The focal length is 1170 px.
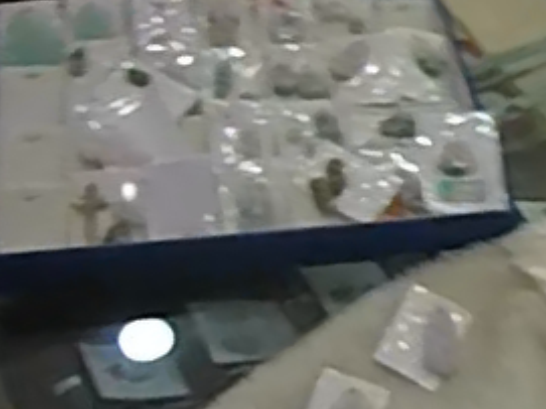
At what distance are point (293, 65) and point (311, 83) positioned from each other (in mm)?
24

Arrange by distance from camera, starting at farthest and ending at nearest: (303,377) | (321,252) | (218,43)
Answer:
1. (218,43)
2. (321,252)
3. (303,377)

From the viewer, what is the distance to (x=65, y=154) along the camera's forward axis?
0.80 m

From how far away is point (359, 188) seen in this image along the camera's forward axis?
80.2 cm

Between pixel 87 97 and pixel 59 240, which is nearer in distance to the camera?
pixel 59 240

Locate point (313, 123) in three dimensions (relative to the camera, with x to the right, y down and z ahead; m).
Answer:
(0.029, -0.057, 0.830)

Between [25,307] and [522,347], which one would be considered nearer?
[522,347]

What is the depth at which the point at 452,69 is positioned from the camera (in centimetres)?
88.9

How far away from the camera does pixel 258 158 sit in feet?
2.64

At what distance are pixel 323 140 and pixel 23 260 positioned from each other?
22.3 cm

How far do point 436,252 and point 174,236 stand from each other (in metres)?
0.18

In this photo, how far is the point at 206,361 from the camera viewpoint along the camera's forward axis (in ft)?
2.66

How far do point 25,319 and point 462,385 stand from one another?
0.31 meters

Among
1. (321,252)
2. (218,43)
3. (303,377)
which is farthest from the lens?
(218,43)

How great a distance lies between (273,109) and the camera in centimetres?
83.6

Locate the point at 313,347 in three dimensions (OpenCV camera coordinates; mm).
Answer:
(25, 89, 732)

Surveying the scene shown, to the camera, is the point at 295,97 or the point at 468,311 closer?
the point at 468,311

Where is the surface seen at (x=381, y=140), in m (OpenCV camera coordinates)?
(0.078, -0.046, 0.829)

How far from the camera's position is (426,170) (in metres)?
0.81

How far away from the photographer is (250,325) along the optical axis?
85.9cm

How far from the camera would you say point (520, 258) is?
76.7 cm

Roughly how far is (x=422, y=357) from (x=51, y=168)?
0.28m

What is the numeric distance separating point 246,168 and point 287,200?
0.119 ft
